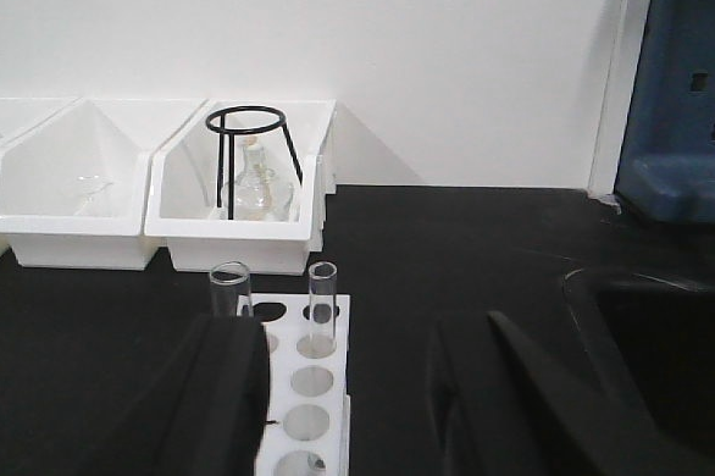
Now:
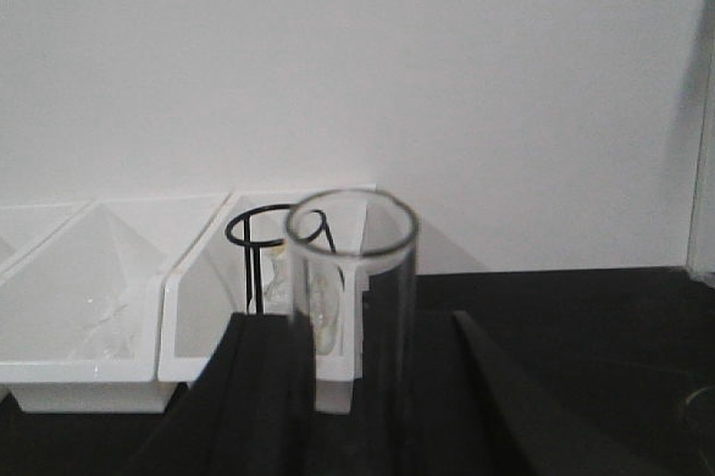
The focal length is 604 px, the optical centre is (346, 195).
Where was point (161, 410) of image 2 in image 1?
[142, 268]
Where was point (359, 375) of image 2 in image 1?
[311, 236]
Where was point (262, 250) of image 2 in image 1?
[236, 140]
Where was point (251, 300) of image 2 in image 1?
[223, 187]
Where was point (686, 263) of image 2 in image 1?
[587, 185]
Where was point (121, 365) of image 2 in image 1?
[112, 221]
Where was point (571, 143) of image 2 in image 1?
[502, 75]
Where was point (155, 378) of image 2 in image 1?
[142, 233]
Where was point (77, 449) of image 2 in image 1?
[70, 291]
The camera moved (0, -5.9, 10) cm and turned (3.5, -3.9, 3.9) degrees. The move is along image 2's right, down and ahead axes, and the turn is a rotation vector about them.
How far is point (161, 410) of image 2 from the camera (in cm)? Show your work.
Match in image 1: (142, 268)
Lens distortion: small
Without the rotation = (142, 268) rotated by (-3.5, 3.9, -3.9) degrees = (192, 316)
Shift in y = 316 − 410 = -94 px
Pixels from centre = 316 − 195 = 121 px
Depth = (focal length × move down − pixels from centre × move ahead) / shift = (604 × (-5.9) − 121 × 10) / (-94) = (-3563.6 − 1210) / (-94) = -4773.6 / (-94) = 50.8 cm
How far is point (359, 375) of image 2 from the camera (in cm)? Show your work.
Match in image 1: (311, 236)
Lens distortion: small
Without the rotation = (311, 236) rotated by (-3.5, 3.9, -3.9) degrees = (356, 274)
Shift in y = 274 − 375 = -101 px
Pixels from centre = 274 − 195 = 79 px
Depth = (focal length × move down − pixels from centre × move ahead) / shift = (604 × (-5.9) − 79 × 10) / (-101) = (-3563.6 − 790) / (-101) = -4353.6 / (-101) = 43.1 cm
